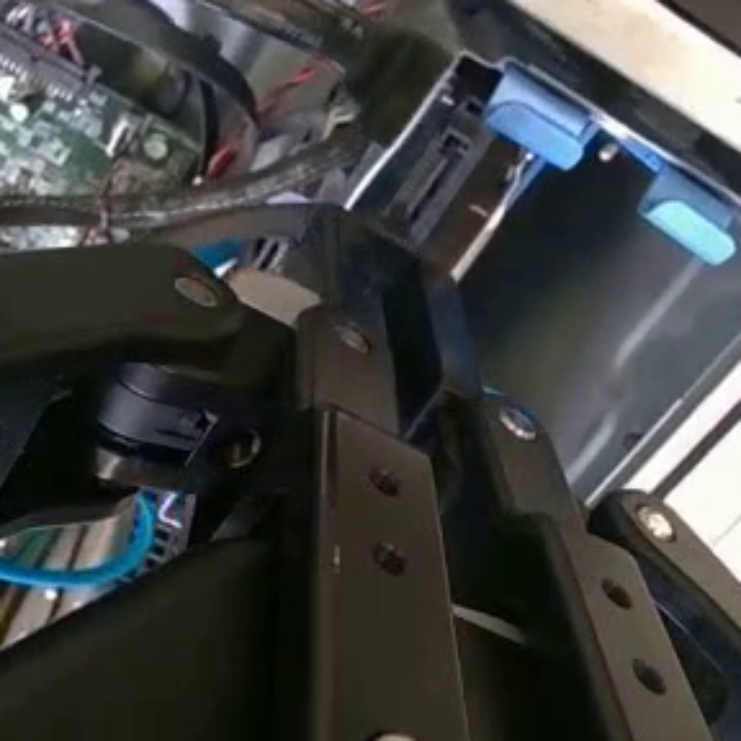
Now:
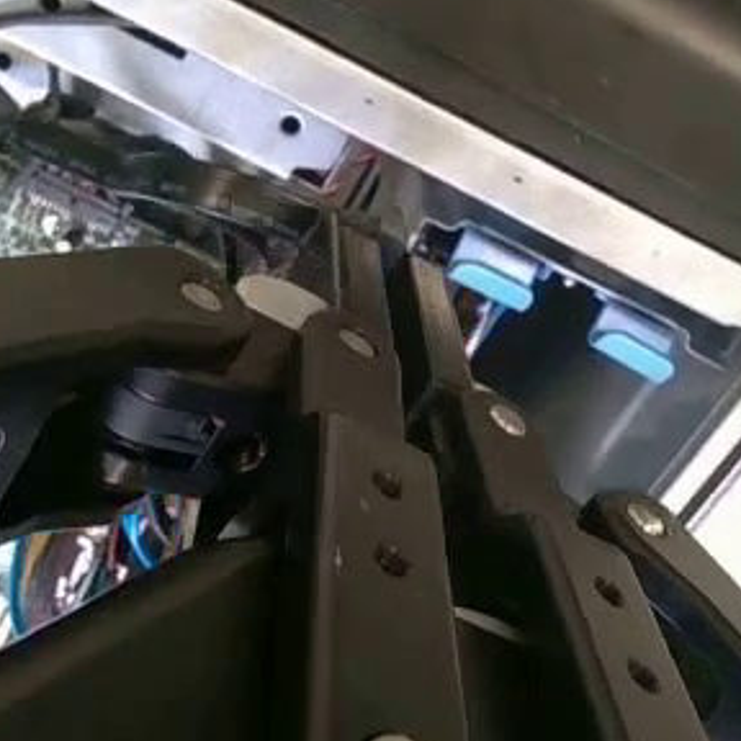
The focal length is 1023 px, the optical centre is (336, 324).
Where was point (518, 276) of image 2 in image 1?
[566, 126]
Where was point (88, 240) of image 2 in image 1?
[47, 108]
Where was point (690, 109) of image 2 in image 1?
out of view
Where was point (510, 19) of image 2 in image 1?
out of view
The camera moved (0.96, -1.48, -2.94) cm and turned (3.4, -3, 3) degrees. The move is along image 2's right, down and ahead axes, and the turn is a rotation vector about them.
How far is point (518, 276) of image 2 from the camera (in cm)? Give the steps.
In image 1: (566, 126)
Lens distortion: small
With the camera's turn undone = (566, 126) rotated by (-3.4, 3, -3) degrees = (611, 173)
Parallax in y = 173 − 276 = -103 px
Pixels from centre = 173 − 324 = -151 px
Depth = (focal length × move down − pixels from centre × move ahead) / parallax = (1023 × (-1.48) − (-151) × (-2.94)) / (-103) = (-1514.04 − 443.94) / (-103) = -1957.98 / (-103) = 19.0 cm
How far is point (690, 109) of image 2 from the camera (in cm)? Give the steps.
In image 1: out of view, so can't triangulate
Depth by eye ≈ 16.5 cm
